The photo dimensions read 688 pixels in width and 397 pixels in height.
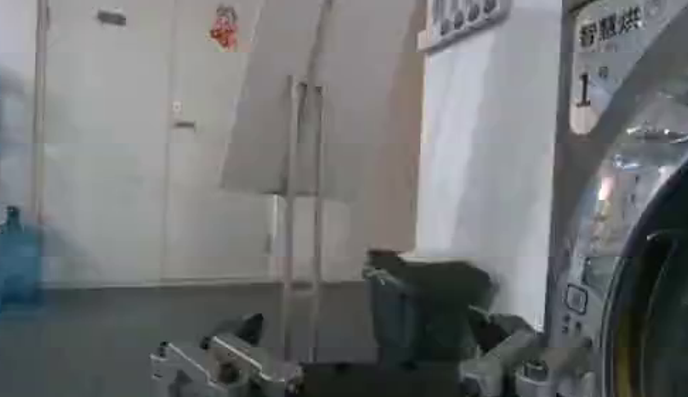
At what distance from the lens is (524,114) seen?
168.8 centimetres

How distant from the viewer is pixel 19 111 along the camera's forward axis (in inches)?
108.76

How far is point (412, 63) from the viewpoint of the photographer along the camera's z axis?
11.390ft

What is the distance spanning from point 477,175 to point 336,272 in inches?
66.52

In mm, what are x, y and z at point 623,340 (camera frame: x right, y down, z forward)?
(232, 118, 381)

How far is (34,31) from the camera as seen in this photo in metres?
2.789

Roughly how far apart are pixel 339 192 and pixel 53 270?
83.90 inches

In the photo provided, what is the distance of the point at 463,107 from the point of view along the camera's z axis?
2.015 meters

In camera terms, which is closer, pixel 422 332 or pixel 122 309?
pixel 422 332

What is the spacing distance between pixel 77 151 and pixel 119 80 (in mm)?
515

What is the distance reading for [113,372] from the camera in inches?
64.27

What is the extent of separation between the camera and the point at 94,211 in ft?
9.600

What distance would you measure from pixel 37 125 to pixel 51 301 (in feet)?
3.422

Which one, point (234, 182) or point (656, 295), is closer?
point (656, 295)

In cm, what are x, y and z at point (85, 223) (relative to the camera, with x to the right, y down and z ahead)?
(-160.6, 15.5, 290.6)

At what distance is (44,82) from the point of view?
2.822 meters

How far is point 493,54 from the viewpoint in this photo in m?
1.854

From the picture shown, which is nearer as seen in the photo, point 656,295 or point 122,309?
point 656,295

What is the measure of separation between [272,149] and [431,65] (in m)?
1.076

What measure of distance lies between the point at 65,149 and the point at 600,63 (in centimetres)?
310.6

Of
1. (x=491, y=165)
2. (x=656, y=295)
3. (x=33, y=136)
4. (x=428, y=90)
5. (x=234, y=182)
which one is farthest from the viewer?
(x=33, y=136)

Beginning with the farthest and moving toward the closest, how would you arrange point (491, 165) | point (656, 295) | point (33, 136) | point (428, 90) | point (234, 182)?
1. point (33, 136)
2. point (428, 90)
3. point (491, 165)
4. point (234, 182)
5. point (656, 295)

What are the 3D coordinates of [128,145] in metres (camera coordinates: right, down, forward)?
(-1.376, -0.337, 2.994)
